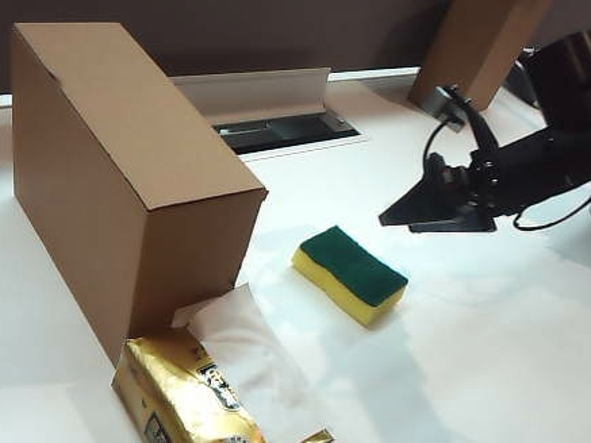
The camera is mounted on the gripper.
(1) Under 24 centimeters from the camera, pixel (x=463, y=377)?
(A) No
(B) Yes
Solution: (A)
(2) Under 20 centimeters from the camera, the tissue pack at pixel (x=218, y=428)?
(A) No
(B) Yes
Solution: (A)
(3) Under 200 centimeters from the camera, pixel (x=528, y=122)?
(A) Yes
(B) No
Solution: (A)
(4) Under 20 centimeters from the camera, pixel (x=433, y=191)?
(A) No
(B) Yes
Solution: (A)
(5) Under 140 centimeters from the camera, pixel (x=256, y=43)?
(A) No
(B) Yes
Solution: (B)
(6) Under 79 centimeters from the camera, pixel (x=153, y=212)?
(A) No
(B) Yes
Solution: (B)
